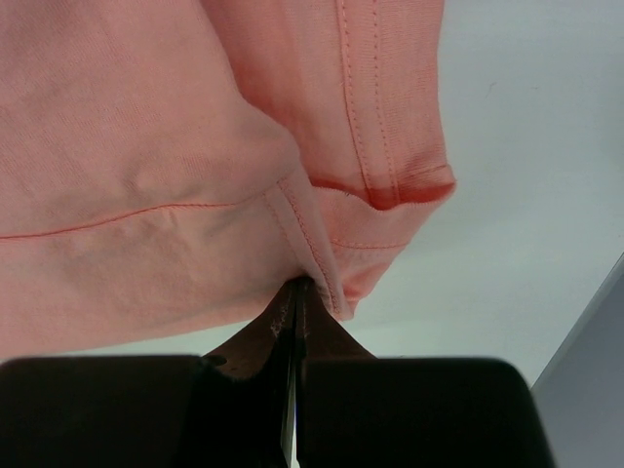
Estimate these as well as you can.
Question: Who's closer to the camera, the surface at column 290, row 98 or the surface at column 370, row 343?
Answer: surface at column 290, row 98

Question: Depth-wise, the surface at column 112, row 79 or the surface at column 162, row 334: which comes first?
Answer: surface at column 112, row 79

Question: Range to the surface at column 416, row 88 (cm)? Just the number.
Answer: 11.2

